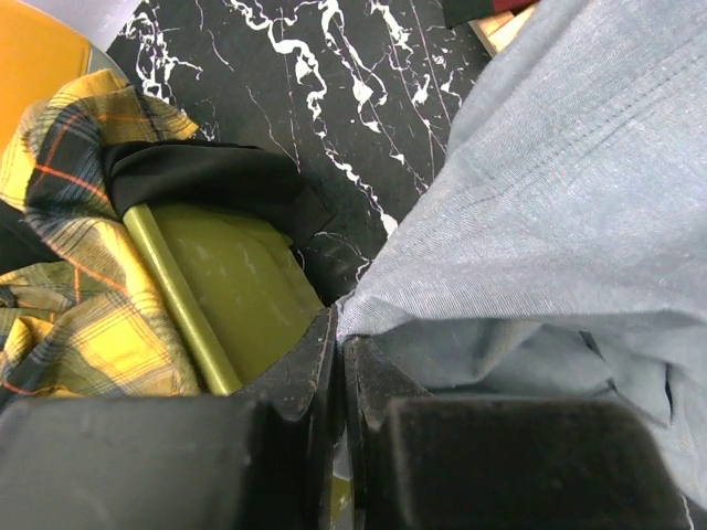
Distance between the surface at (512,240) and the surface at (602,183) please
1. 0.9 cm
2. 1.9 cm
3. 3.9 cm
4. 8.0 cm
3
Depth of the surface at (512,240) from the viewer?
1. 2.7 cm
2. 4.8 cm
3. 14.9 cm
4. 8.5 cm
3
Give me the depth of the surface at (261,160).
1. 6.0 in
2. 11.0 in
2
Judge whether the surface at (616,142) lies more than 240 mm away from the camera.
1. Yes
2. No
2
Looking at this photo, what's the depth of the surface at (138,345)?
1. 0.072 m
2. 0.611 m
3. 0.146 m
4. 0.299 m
4
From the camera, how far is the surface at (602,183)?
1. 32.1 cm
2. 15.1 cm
2
